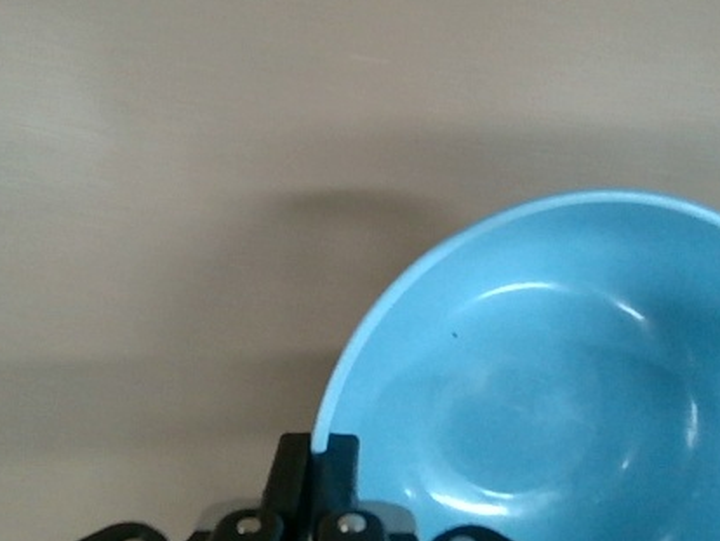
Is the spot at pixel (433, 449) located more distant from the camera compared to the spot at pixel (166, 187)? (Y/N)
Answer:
N
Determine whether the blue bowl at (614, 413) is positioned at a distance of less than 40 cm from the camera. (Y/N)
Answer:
Y
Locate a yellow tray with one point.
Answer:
There isn't a yellow tray in this view.
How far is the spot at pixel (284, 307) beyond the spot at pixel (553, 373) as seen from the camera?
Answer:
Depth difference is 4.6 cm.
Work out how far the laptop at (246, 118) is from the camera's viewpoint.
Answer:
I don't see a laptop.
